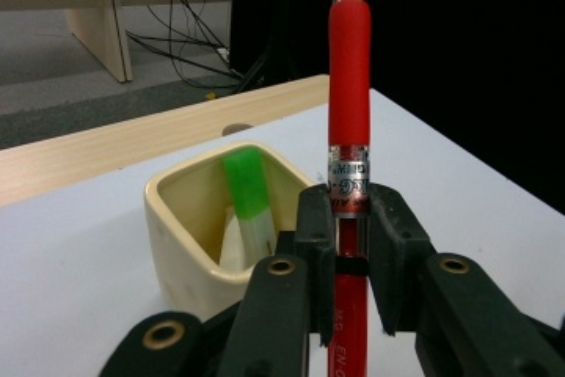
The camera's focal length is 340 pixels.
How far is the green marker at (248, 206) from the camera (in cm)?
20.4
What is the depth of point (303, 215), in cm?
9.1
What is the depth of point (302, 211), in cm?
9.4
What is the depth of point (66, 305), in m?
0.229
